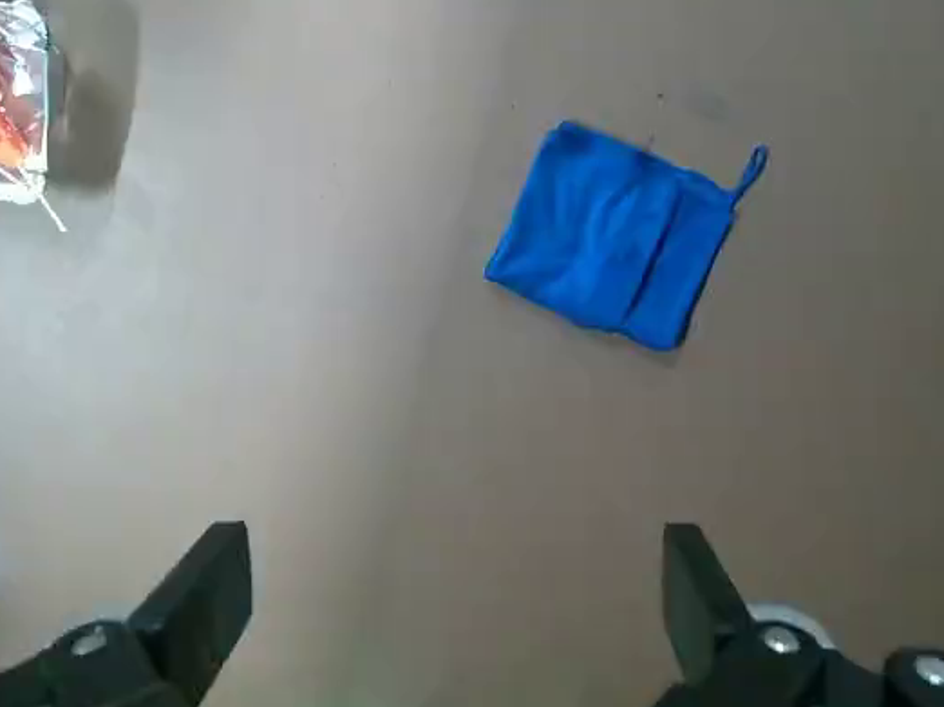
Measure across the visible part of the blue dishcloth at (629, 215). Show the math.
Real size ≈ 16.9 cm
Edge pixels: (531, 171), (716, 255)
Size in pixels = √((716 − 531)² + (255 − 171)²) = 203 px
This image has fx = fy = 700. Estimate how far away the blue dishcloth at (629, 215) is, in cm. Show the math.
Depth = focal length × real size / size in pixels = 700 × 16.9 / 203 = 58.3 cm
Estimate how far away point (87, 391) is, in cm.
61.7
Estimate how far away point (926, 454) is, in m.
0.607
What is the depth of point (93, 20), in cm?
57.7
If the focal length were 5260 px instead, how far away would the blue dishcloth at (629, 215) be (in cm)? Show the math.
Depth = focal length × real size / size in pixels = 5260 × 16.9 / 203 = 437.9 cm
